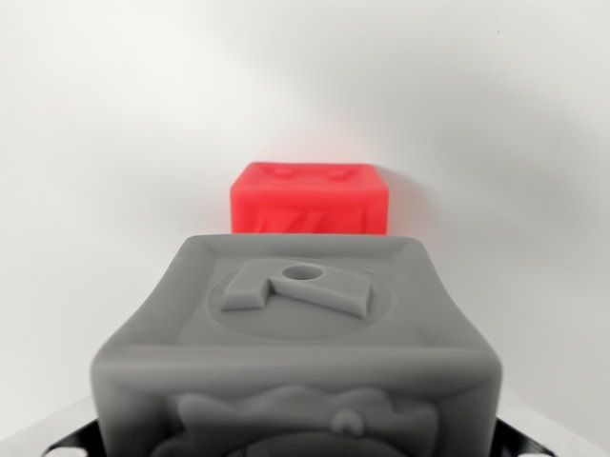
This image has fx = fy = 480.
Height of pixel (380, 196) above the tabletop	49 millimetres
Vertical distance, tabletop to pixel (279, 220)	50 millimetres
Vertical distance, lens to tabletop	211 millimetres
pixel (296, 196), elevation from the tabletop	50 millimetres
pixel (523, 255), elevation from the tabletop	0 millimetres
